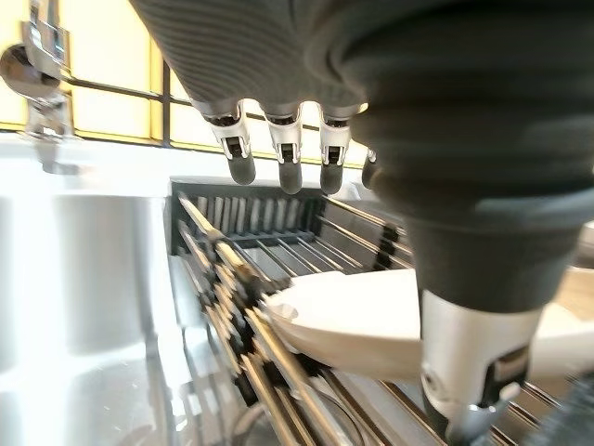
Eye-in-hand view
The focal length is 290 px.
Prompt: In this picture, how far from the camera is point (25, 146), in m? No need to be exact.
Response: The depth is 0.31 m.

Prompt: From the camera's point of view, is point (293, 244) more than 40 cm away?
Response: yes

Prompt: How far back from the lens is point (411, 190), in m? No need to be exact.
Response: Roughly 0.06 m from the viewpoint.

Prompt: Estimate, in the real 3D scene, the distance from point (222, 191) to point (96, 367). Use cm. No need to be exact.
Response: About 29 cm apart.

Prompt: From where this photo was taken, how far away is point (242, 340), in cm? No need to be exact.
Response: 19 cm from the camera.

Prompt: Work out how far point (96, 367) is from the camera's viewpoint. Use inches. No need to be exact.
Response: Close to 16 in.

